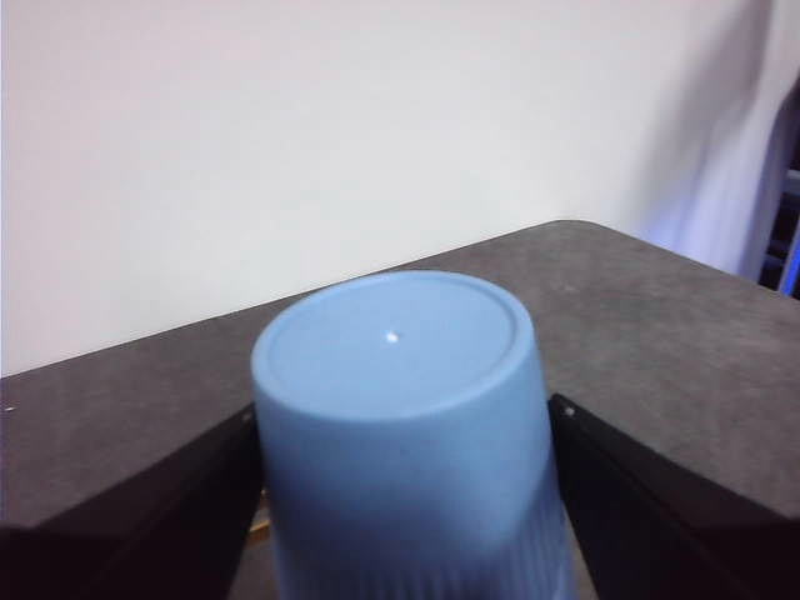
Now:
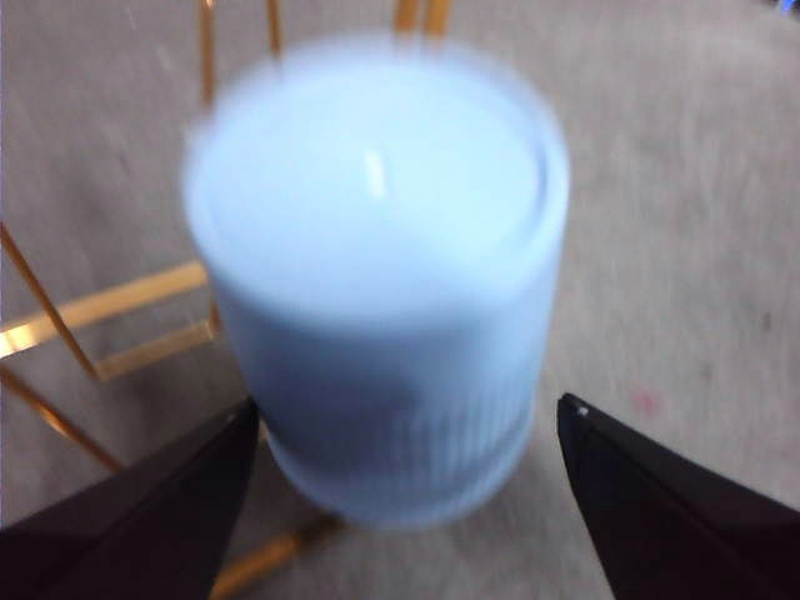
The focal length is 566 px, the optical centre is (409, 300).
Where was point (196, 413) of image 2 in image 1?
out of view
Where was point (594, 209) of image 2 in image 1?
hidden
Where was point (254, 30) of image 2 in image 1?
hidden
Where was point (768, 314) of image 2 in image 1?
out of view
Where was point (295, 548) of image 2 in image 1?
out of view
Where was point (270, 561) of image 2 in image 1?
out of view
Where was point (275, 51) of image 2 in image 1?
hidden
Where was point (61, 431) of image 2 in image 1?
out of view
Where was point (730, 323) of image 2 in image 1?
out of view
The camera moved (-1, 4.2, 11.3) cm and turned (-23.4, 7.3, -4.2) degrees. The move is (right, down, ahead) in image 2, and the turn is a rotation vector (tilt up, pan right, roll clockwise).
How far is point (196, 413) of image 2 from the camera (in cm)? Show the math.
In image 1: out of view, so can't triangulate
Estimated depth: about 21.7 cm
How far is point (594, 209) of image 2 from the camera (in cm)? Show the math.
In image 1: hidden, so can't triangulate
Estimated depth: about 32.1 cm
